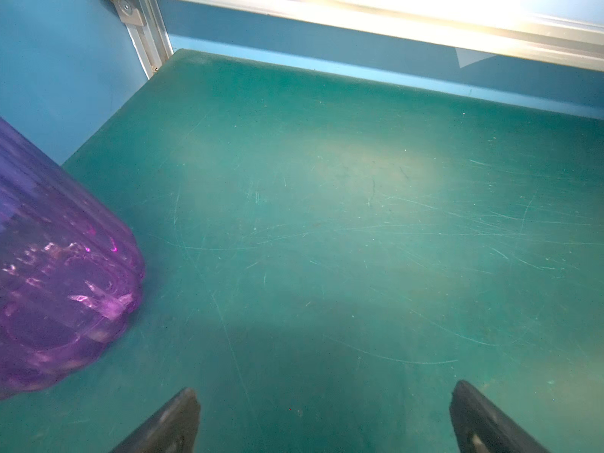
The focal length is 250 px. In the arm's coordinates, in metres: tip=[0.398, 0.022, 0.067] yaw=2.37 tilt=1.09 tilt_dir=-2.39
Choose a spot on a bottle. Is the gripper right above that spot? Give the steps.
Bottle: pixel (54, 261)
Spot straight below the gripper: (311, 407)
Gap right in the picture ≈ -0.112 m
Gap up in the picture ≈ 0.043 m
Picture right, in the arm's axes = (cos(yaw), sin(yaw)) = (cos(2.37), sin(2.37)) = (-0.717, 0.697)
Picture up, in the arm's axes = (-sin(yaw), cos(yaw)) = (-0.697, -0.717)
Move = gap right * picture right + gap up * picture up = -0.112 * (-0.717, 0.697) + 0.043 * (-0.697, -0.717) = (0.050, -0.109) m
Goal = tip + move = (0.398, 0.022) + (0.050, -0.109) = (0.448, -0.087) m
Distance to move = sqrt(0.050^2 + (-0.109)^2) = 0.120 m
Lined up (within 0.02 m)? 0.120 >= 0.02, so no
